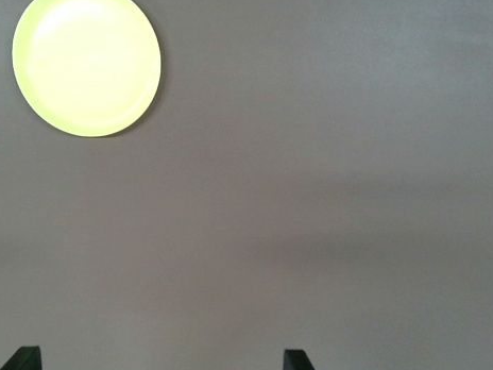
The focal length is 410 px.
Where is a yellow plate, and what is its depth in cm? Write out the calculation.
Location: (86, 51)
Opposite edges: (34, 110), (137, 7)
Span in the image = √((137 - 34)² + (110 - 7)²) = 146 px
Physical span ≈ 18.4 cm
Distance = focal length · physical span / span in the image = 410 · 18.4 / 146 = 51.7 cm
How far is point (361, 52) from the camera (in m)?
0.536
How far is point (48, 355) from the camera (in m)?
0.656
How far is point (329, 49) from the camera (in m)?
0.534
